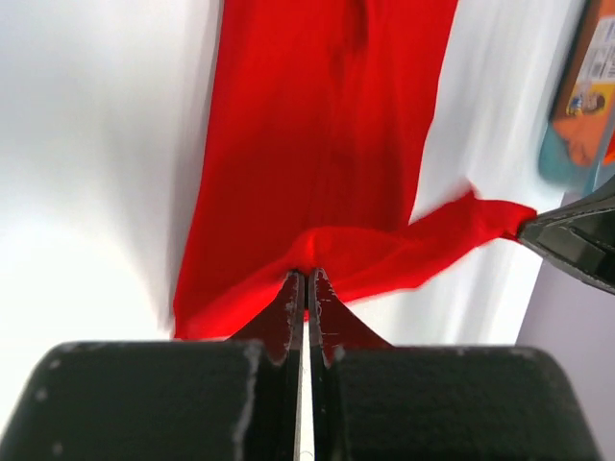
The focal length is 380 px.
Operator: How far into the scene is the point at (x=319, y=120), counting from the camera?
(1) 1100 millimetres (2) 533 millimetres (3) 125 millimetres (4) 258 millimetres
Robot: (4)
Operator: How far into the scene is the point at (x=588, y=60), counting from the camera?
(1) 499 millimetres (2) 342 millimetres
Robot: (1)
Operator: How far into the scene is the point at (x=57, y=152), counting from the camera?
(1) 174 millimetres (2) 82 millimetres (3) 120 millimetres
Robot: (1)
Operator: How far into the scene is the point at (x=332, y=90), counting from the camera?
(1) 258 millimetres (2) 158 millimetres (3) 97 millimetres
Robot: (1)
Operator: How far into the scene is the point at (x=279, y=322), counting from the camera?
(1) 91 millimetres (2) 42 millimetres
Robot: (1)
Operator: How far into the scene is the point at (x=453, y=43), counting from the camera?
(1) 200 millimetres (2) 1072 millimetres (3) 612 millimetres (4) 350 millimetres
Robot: (4)
